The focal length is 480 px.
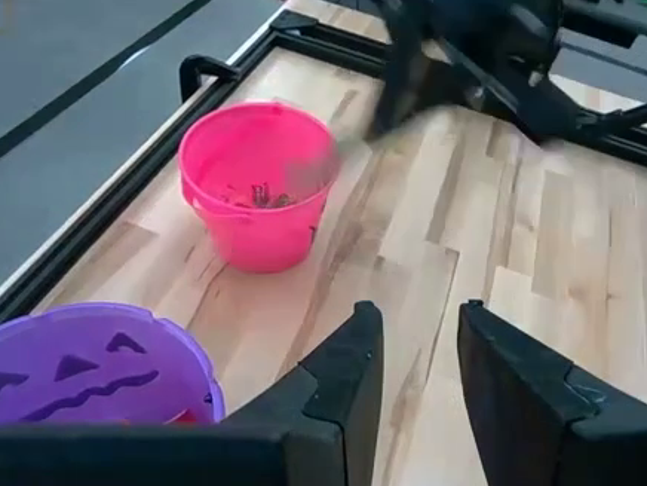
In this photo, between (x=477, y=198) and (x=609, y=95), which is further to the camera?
(x=609, y=95)

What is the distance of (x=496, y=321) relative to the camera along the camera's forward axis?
9.0 cm

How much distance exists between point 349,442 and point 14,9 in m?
2.851

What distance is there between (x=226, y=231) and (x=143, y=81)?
186.7 centimetres

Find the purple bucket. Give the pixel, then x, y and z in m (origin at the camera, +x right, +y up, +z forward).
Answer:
(63, 376), at (-0.181, -0.094, 0.359)

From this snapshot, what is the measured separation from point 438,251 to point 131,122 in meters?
1.668

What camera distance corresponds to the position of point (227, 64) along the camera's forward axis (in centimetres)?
68.1

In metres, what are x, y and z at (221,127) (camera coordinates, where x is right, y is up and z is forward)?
(-0.099, 0.115, 0.489)

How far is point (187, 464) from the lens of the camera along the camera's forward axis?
3.8 centimetres

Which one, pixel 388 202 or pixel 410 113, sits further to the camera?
pixel 388 202

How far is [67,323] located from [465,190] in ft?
1.504

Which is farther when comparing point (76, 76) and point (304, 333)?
point (76, 76)

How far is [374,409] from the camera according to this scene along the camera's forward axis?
0.280 feet

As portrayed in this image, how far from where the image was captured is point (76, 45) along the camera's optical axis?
2.187 metres

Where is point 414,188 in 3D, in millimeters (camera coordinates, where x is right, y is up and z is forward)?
(117, 70, 600)

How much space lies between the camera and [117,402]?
395mm

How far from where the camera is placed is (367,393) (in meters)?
0.075

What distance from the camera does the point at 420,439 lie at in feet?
1.352
